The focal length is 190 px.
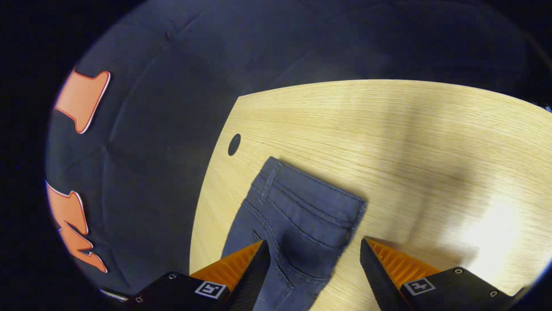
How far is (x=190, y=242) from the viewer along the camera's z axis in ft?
1.405

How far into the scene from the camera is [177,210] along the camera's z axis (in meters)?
0.390

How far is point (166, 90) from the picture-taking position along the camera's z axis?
280 millimetres

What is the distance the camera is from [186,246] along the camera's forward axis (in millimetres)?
421

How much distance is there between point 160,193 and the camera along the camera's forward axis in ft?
1.143
